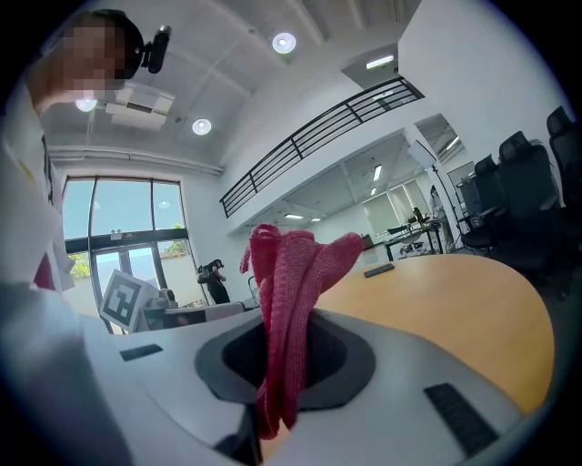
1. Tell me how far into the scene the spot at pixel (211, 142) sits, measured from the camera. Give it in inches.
Around 151.9 inches.
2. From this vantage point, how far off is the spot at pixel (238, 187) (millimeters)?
Maybe 4085 millimeters.
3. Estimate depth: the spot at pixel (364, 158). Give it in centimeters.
It's 256.6 centimeters away.
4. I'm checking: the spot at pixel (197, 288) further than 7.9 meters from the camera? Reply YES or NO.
NO.
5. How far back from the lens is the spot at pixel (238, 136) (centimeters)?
Roughly 370.7 centimeters from the viewpoint.
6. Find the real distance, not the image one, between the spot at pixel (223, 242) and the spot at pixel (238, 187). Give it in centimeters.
Around 184.3 centimeters, point to point.
